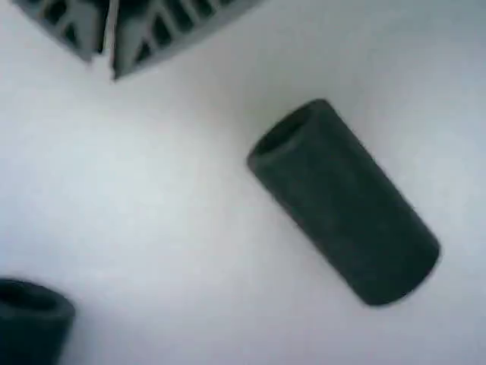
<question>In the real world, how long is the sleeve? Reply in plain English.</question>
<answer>Tip to tip, the sleeve measures about 1.6 inches.</answer>
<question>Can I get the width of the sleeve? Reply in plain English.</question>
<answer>To fit around the sleeve, the fingers should spread 0.8 inches.</answer>
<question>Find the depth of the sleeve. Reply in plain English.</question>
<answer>The distance between the lens and the sleeve is 2.5 inches.</answer>
